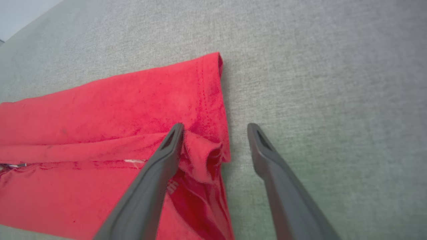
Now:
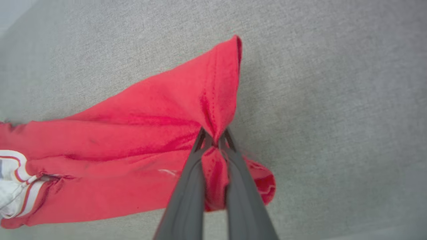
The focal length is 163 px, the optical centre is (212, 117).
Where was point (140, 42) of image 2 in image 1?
[214, 17]
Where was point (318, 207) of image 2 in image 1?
out of view
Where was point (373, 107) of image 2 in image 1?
out of view
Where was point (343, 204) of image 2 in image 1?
out of view
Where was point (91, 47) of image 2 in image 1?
[146, 19]
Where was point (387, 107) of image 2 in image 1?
out of view
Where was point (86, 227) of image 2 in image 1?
out of view
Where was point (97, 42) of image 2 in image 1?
[155, 14]
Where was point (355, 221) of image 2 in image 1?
out of view
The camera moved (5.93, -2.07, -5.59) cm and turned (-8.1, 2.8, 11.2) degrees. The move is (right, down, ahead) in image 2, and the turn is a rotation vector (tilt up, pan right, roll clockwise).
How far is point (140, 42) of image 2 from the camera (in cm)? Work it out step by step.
Same point in image 1: (214, 17)
Lens distortion: small
Without the rotation = (214, 17) rotated by (8.1, -2.8, -11.2) degrees = (182, -16)
Parallax in y = -16 - 42 = -58 px
Pixels from centre = -16 - 117 = -133 px
Depth = (focal length * move down - pixels from centre * move ahead) / parallax = (163 * (-2.07) - (-133) * (-5.59)) / (-58) = (-337.41 - 743.47) / (-58) = -1080.88 / (-58) = 18.6 cm
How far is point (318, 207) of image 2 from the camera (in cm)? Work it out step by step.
Same point in image 1: out of view, so can't triangulate
Estimated depth ~ 13.5 cm
